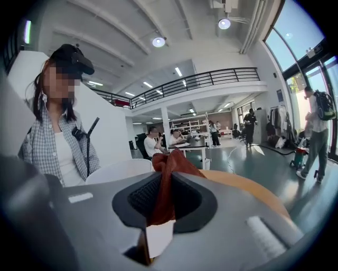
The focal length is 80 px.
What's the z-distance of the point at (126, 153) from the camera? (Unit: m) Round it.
Around 2.7 m.
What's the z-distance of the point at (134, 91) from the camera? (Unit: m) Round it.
Around 6.9 m.
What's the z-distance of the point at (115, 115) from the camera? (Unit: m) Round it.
Around 2.4 m.
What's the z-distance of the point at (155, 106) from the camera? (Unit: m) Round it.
Around 4.1 m.
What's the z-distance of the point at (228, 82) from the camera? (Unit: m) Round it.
Around 2.7 m.
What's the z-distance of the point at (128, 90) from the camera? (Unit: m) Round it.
Around 6.5 m.
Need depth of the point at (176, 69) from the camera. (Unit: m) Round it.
It's about 4.8 m away.
